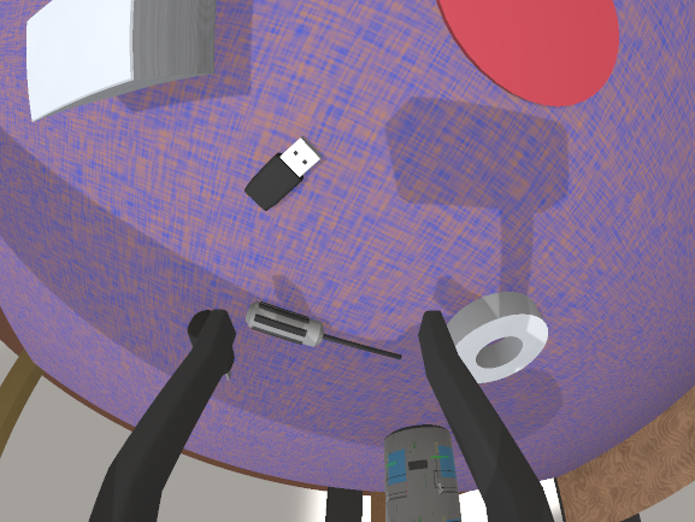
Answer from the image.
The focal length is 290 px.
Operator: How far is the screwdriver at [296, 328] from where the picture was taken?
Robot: From where the picture was taken, the screwdriver at [296, 328] is about 15.4 cm away.
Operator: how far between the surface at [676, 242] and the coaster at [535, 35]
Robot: The distance of the surface at [676, 242] from the coaster at [535, 35] is about 20.2 cm.
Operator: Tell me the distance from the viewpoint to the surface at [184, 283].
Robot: The depth of the surface at [184, 283] is 15.8 cm.
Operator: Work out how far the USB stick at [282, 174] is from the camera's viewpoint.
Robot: The distance between the camera and the USB stick at [282, 174] comes out to 11.2 cm.
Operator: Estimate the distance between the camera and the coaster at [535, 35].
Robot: The camera is separated from the coaster at [535, 35] by 7.3 cm.
